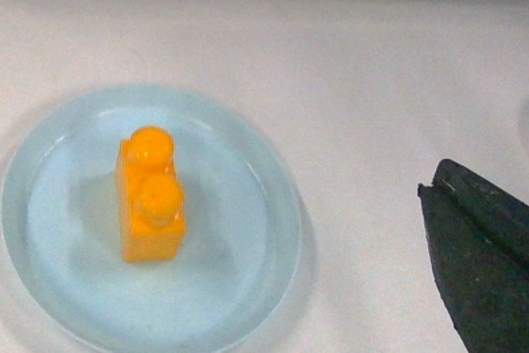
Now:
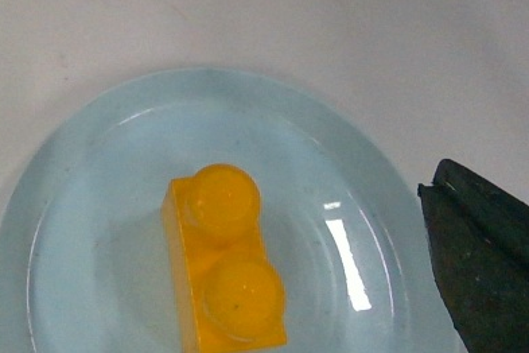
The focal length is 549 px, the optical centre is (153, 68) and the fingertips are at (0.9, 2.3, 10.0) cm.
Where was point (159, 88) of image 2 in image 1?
[119, 96]
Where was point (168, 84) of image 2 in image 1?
[126, 94]
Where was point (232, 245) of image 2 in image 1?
[154, 171]
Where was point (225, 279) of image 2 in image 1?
[148, 185]
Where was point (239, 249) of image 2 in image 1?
[158, 173]
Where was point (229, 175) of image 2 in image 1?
[155, 132]
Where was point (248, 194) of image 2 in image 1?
[166, 142]
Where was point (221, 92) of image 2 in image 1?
[162, 102]
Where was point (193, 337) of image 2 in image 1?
[128, 229]
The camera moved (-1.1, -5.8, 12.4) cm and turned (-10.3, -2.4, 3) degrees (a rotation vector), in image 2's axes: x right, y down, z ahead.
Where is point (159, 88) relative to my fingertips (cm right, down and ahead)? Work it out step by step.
Same point in image 1: (119, 96)
Lens distortion: small
Without the rotation = (119, 96) rotated by (10.3, 2.4, -3) degrees = (141, -2)
Shift in y = -2 - 88 = -90 px
Pixels from centre = -2 - 68 = -70 px
Depth = (focal length * move down - pixels from centre * move ahead) / shift = (549 * (-5.8) - (-70) * 12.4) / (-90) = (-3184.2 - (-868)) / (-90) = -2316.2 / (-90) = 25.7 cm
Right of the camera = (x - centre x) * depth / focal length = (159 - 153) * 25.7 / 549 = 0.3 cm
Down from the camera = (y - centre y) * depth / focal length = (88 - 68) * 25.7 / 549 = 0.9 cm
From the fingertips = (right, down, depth) - fingertips = (0.3, 0.9, 25.7) - (0.9, 2.3, 10.0) = (-0.6, -1.4, 15.7) cm
Is that point where the fingertips would close? no
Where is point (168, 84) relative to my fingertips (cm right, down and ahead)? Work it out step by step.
Same point in image 1: (126, 94)
Lens distortion: small
Without the rotation = (126, 94) rotated by (10.3, 2.4, -3) degrees = (148, -4)
Shift in y = -4 - 84 = -88 px
Pixels from centre = -4 - 68 = -72 px
Depth = (focal length * move down - pixels from centre * move ahead) / shift = (549 * (-5.8) - (-72) * 12.4) / (-88) = (-3184.2 - (-892.8)) / (-88) = -2291.4 / (-88) = 26.0 cm
Right of the camera = (x - centre x) * depth / focal length = (168 - 153) * 26.0 / 549 = 0.7 cm
Down from the camera = (y - centre y) * depth / focal length = (84 - 68) * 26.0 / 549 = 0.8 cm
From the fingertips = (right, down, depth) - fingertips = (0.7, 0.8, 26.0) - (0.9, 2.3, 10.0) = (-0.2, -1.5, 16.0) cm
Is that point where the fingertips would close? no
